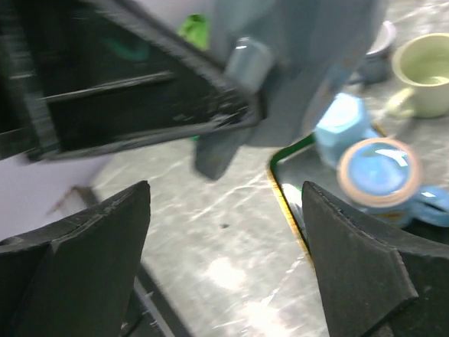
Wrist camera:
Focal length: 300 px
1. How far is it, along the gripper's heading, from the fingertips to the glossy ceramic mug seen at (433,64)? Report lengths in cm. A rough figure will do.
31
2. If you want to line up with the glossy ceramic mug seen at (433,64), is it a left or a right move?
right
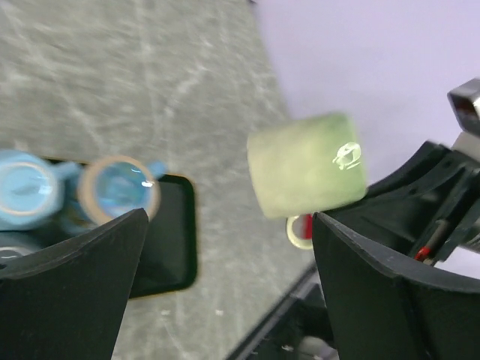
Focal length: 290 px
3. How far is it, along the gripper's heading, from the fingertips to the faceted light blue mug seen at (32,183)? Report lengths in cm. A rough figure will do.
8
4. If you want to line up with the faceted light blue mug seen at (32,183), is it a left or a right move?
left
